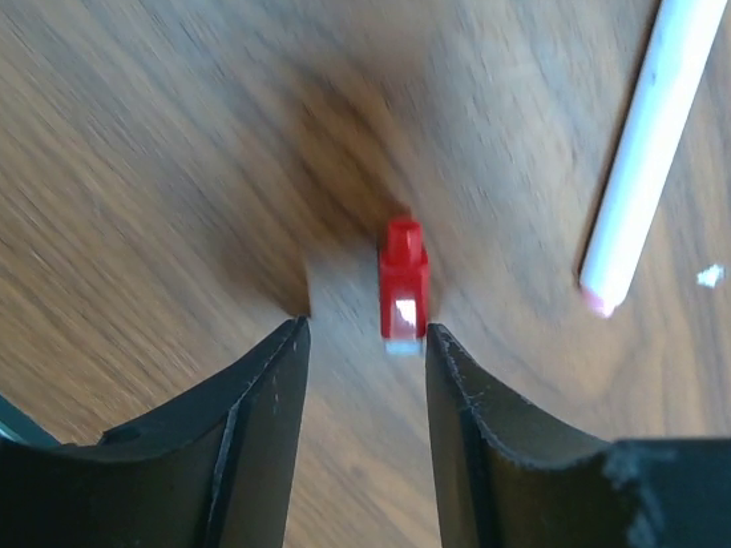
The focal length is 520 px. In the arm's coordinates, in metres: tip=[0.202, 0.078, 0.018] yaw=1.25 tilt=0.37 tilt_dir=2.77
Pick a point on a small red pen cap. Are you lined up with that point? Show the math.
Small red pen cap: at (404, 264)
Going straight down, the gripper lands at: (365, 316)
Error right in the picture ≈ 0.010 m
Error up in the picture ≈ 0.022 m
Picture right, in the arm's axes = (cos(yaw), sin(yaw)) = (cos(1.25), sin(1.25)) = (0.315, 0.949)
Picture up, in the arm's axes = (-sin(yaw), cos(yaw)) = (-0.949, 0.315)
Move = error right × picture right + error up × picture up = 0.010 × (0.315, 0.949) + 0.022 × (-0.949, 0.315) = (-0.018, 0.016) m
Target = tip + move = (0.202, 0.078) + (-0.018, 0.016) = (0.184, 0.094) m
Distance to move = √((-0.018)² + 0.016²) = 0.024 m
Lined up (within 0.02 m)? 0.024 ≥ 0.02, so no
